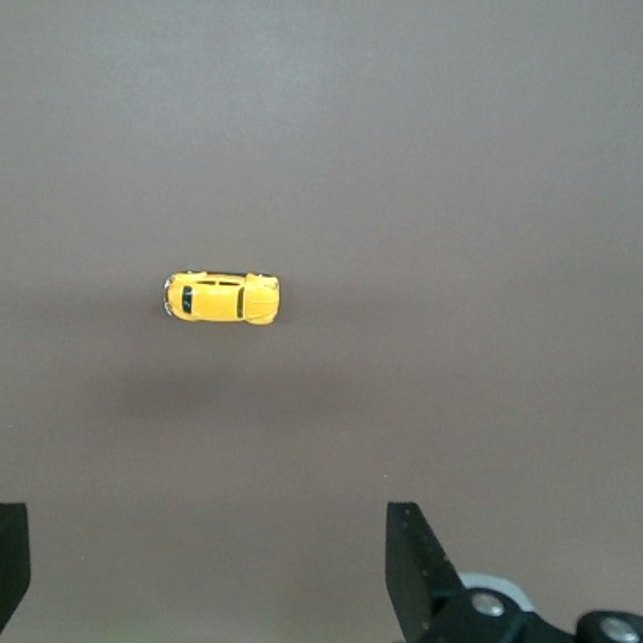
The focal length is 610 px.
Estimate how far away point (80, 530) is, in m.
0.640
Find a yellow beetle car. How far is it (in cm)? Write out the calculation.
Pixel: (196, 297)
Edge pixels: (165, 295), (278, 299)
Apparent size = √((278 - 165)² + (299 - 295)²) = 113 px
Physical size ≈ 10.6 cm
Depth = focal length · physical size / apparent size = 610 · 10.6 / 113 = 57.2 cm
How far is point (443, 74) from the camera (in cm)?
56.2
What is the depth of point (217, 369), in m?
0.611
